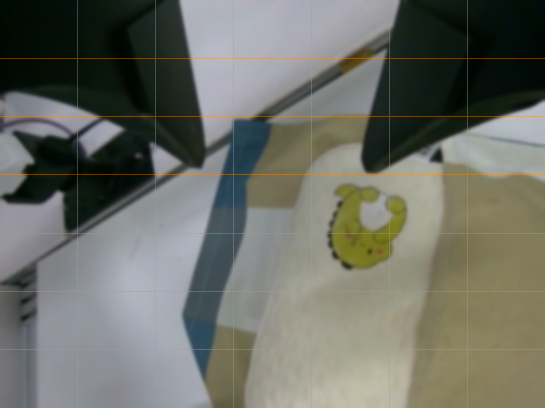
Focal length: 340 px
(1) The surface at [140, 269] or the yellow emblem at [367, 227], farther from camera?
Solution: The surface at [140, 269].
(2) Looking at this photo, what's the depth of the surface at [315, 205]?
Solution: 10.2 inches.
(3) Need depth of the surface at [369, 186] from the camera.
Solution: 9.3 inches.
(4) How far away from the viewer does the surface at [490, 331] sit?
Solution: 7.5 inches.
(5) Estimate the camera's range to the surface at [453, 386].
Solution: 7.6 inches.
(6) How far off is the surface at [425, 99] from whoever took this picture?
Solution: 3.6 inches.
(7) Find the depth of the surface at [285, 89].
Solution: 16.5 inches.
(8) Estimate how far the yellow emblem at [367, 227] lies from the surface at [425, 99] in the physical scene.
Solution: 5.9 inches.
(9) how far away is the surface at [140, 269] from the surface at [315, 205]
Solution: 12.1 inches.
